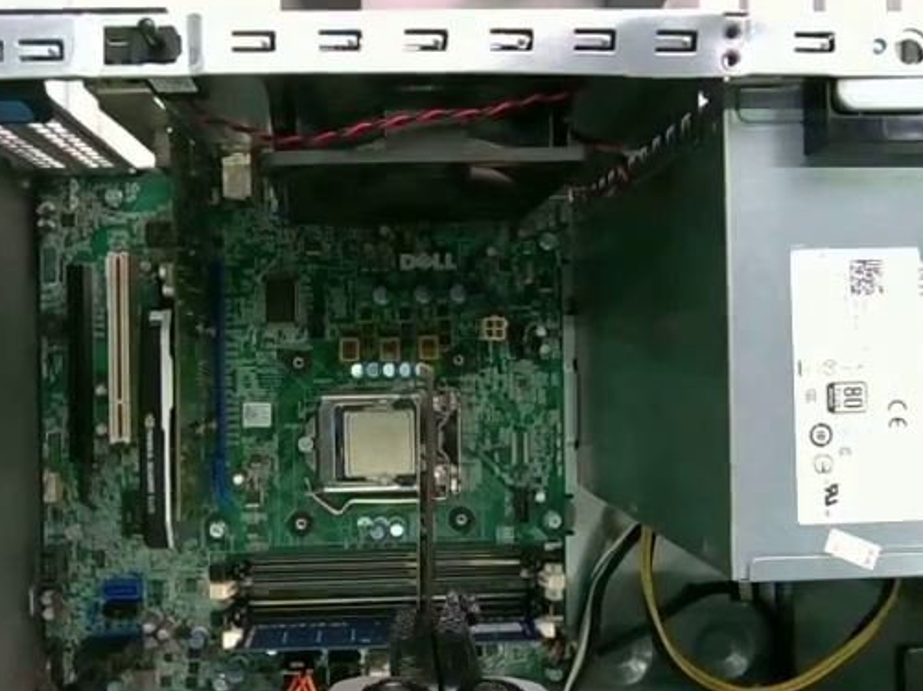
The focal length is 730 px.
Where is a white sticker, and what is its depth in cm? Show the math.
Location: (868, 409)
Edge pixels: (863, 252), (871, 522)
Span in pixels = sqrt((871 - 863)^2 + (522 - 252)^2) = 270 px
Real span: about 7.7 cm
Depth = focal length * real span / span in pixels = 730 * 7.7 / 270 = 20.8 cm
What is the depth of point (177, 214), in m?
0.27
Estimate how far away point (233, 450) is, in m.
0.34
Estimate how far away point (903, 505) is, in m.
0.21
